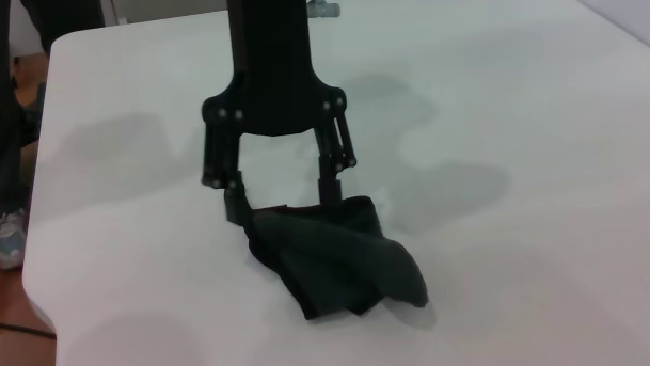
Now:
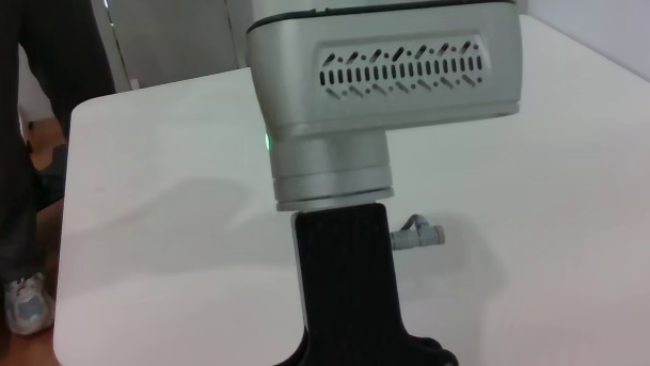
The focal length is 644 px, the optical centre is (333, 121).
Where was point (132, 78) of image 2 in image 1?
[121, 17]
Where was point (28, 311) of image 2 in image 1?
[8, 245]
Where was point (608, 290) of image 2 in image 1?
[586, 246]
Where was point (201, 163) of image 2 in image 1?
[182, 102]
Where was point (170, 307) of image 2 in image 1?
[142, 243]
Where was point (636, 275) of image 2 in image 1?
[616, 233]
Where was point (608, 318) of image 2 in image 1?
[584, 274]
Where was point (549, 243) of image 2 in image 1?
[530, 198]
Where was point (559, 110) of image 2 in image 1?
[551, 66]
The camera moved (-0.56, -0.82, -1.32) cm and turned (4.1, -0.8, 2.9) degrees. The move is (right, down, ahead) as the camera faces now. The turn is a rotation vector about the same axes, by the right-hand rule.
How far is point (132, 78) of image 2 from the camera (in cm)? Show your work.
Match in image 1: (121, 17)
Lens distortion: small
With the camera's turn undone = (121, 17) rotated by (-4.1, 0.8, -2.9) degrees = (129, 75)
Parallax in x = 129 - 132 = -3 px, too small to triangulate
Depth ≈ 191.8 cm
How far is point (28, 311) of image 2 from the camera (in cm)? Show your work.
Match in image 1: (8, 245)
Lens distortion: small
With the camera's turn undone = (8, 245) rotated by (-4.1, 0.8, -2.9) degrees = (22, 309)
Parallax in x = 22 - 28 = -6 px, too small to triangulate
Depth ≈ 139.5 cm
